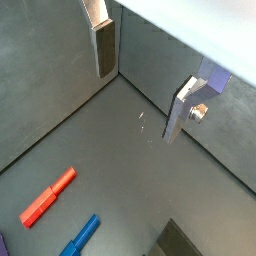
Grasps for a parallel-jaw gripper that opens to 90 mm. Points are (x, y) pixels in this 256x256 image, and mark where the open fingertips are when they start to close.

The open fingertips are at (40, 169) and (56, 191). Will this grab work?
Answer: No

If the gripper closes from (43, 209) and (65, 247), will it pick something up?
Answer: No

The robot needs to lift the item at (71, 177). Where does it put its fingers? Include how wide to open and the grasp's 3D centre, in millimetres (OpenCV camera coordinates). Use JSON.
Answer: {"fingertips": [[39, 189], [61, 210]], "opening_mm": 57, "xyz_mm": [-135, 95, 281]}

